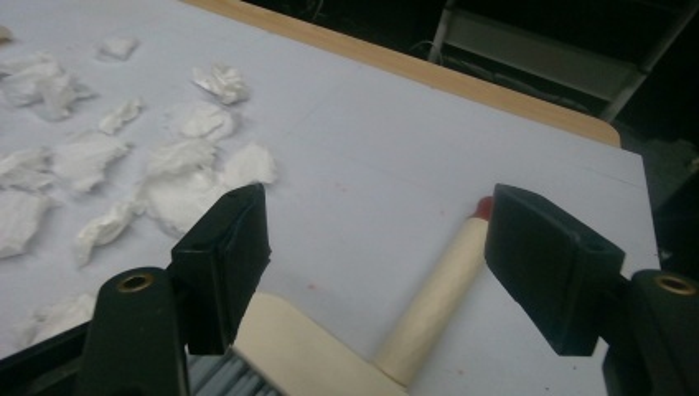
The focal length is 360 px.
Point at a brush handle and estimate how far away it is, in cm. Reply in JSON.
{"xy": [406, 347], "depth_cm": 17.5}
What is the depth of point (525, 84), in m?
1.53
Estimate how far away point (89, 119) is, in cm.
27.3
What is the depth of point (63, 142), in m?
0.25
